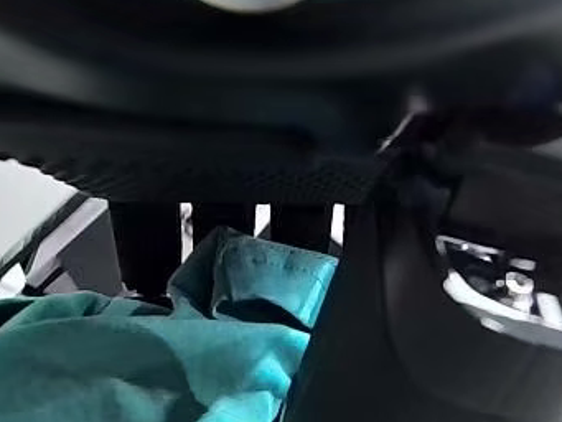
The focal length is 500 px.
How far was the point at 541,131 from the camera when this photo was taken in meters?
0.061

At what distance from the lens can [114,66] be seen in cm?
5.7

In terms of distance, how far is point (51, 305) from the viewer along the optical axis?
0.377ft

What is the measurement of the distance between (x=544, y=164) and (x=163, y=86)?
0.146 ft

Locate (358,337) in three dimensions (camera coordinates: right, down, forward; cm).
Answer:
(1.1, 1.7, 6.8)

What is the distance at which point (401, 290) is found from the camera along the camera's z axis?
0.063 meters

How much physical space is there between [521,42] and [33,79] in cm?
5.1

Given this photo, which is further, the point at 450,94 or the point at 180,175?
the point at 180,175

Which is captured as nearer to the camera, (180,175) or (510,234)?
(510,234)

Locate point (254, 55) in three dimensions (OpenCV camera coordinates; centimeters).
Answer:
(-0.3, -1.6, 5.6)

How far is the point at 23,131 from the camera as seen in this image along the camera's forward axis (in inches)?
2.52

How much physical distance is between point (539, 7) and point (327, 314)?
0.143ft

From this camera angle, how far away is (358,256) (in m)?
0.068

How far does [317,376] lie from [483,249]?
0.030 m

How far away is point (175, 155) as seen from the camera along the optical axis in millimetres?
71

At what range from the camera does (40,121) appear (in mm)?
63

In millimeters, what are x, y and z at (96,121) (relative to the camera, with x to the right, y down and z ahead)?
(-23, -11, 63)

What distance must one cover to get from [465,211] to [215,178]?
50 mm

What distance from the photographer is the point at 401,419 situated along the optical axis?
0.066m

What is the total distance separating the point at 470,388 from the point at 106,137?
0.183 feet

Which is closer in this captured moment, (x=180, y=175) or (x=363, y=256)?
(x=363, y=256)
